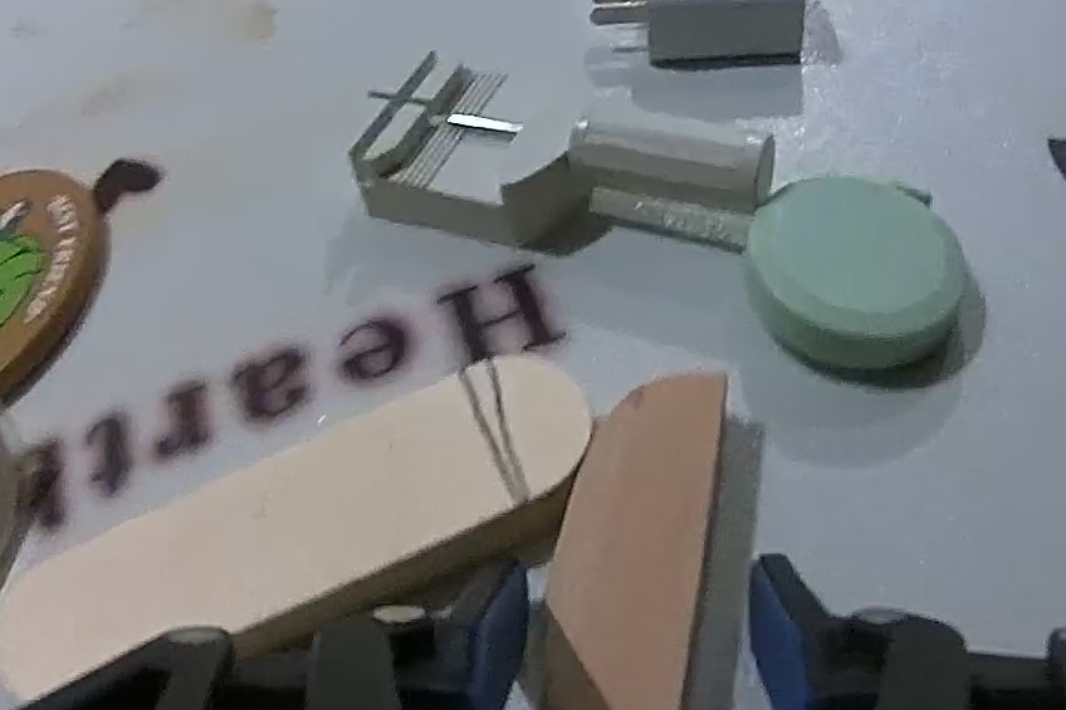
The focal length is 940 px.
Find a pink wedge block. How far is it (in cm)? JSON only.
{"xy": [636, 579], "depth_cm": 15.5}
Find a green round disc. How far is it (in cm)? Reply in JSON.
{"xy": [857, 270], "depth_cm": 19.3}
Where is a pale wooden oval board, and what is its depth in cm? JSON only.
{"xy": [297, 518], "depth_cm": 16.8}
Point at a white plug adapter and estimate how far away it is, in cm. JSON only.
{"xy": [725, 8], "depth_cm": 25.1}
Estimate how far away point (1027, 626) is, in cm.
15.9
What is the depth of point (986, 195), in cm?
22.7
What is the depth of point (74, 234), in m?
0.231
